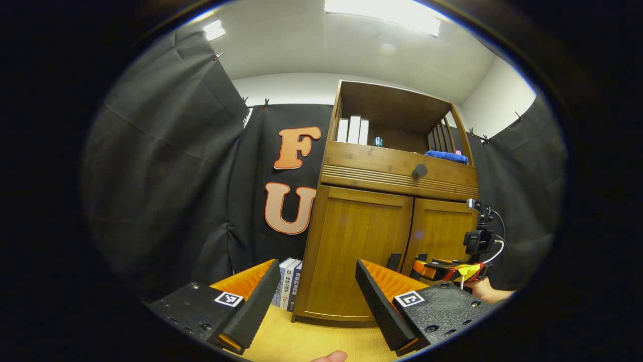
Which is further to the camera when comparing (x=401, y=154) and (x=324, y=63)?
(x=324, y=63)

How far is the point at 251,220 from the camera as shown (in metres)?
0.907

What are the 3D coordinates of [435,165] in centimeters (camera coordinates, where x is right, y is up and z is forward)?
(37.9, 6.5, 42.8)

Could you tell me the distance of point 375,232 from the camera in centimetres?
41.1

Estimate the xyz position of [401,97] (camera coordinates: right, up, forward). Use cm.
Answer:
(42.7, 50.7, 65.1)

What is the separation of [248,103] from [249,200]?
3.393 feet

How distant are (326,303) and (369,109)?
1.037m

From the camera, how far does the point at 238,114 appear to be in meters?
0.979

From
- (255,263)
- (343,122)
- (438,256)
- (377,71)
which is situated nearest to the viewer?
(438,256)

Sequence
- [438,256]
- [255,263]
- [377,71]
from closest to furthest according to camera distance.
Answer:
1. [438,256]
2. [255,263]
3. [377,71]

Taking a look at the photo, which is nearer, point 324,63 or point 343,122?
point 343,122

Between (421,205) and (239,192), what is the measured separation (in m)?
0.924

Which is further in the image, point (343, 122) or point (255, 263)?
point (255, 263)

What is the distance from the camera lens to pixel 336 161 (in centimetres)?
47.3

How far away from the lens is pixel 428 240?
39.1 centimetres

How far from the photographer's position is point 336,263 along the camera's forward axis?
0.404m

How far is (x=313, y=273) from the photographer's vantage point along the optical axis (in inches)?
15.86

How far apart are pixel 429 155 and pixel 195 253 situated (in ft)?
3.851

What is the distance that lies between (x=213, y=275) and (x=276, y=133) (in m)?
1.101

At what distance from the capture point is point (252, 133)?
100.4cm

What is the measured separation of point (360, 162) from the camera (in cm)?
46.2

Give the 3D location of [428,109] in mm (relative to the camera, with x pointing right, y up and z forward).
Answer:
(604, 465, 653)

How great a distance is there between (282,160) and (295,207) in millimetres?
333
